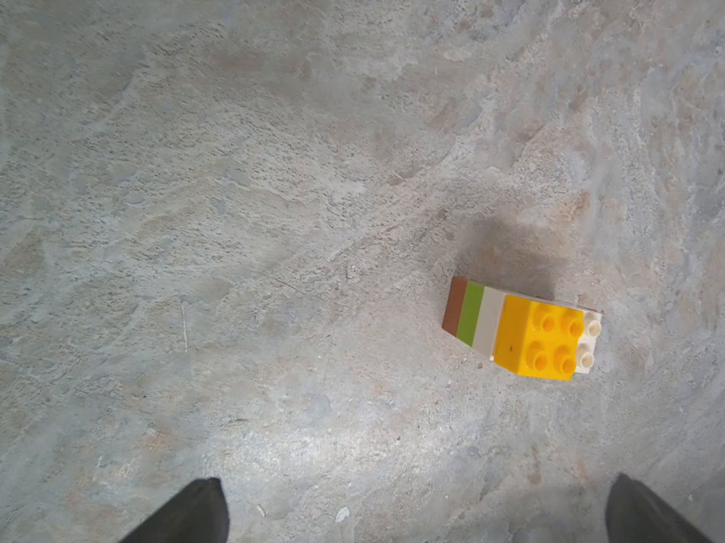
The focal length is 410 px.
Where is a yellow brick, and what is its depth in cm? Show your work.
Position in the image: (539, 330)
Opposite edges: (497, 330), (577, 349)
Size in pixels = √((577 - 497)² + (349 - 330)²) = 82 px
Real size ≈ 3.7 cm
Distance = focal length × real size / size in pixels = 410 × 3.7 / 82 = 18.5 cm
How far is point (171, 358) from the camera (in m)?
0.199
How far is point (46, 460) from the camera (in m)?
0.186
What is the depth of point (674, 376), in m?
0.324
